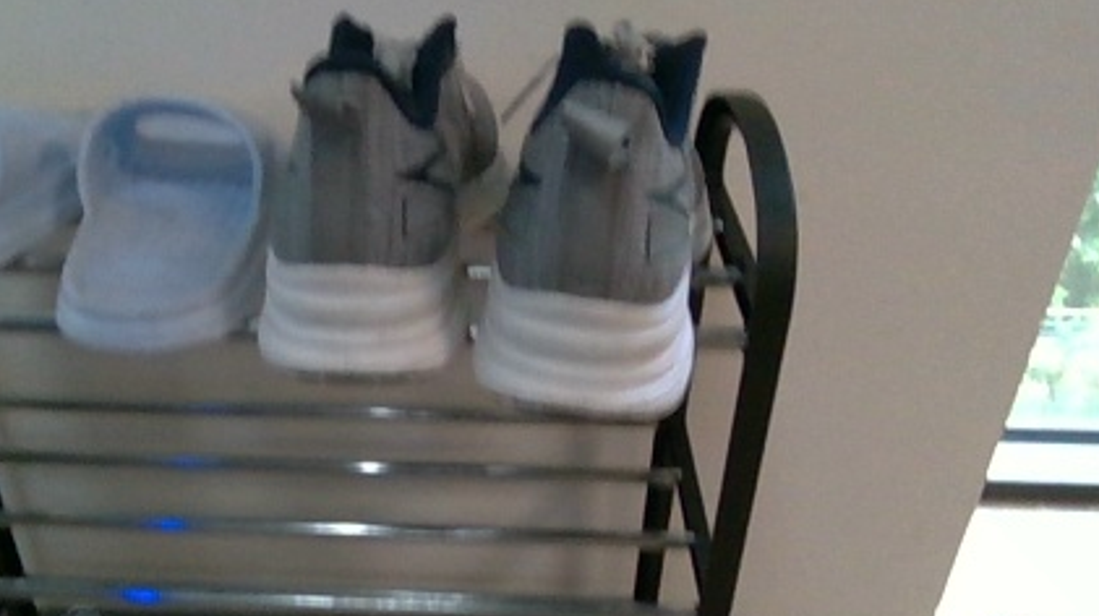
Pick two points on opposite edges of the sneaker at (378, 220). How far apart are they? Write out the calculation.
Actual size ≈ 13.3 cm
Edges: (352, 371), (410, 42)
Apparent size = √((410 - 352)² + (371 - 42)²) = 334 px
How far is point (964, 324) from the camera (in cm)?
58.9
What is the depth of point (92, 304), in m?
0.438
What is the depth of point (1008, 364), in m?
0.604
